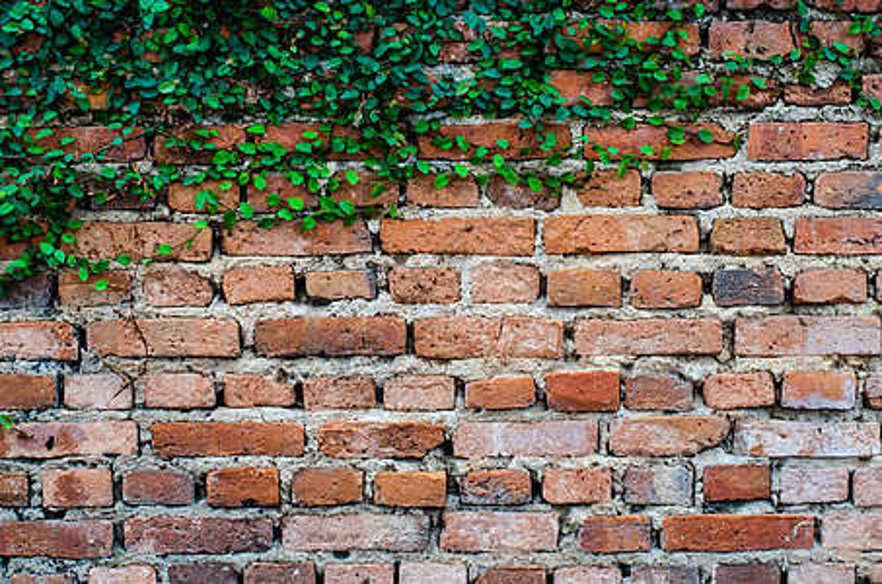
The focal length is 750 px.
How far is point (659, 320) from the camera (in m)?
1.072
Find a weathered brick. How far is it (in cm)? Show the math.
Position in the image: (226, 438)
Edges: (154, 438), (302, 438)
Span in the image = 302 - 154 = 148 px
Physical span ≈ 21.3 cm
Depth = focal length × physical span / span in the image = 750 × 21.3 / 148 = 107.9 cm
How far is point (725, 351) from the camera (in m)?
1.076
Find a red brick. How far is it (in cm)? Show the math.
Position in the image: (460, 236)
Edges: (380, 236), (534, 236)
Span in the image = 534 - 380 = 154 px
Physical span ≈ 22.0 cm
Depth = focal length × physical span / span in the image = 750 × 22.0 / 154 = 107.1 cm
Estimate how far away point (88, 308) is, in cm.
108.3
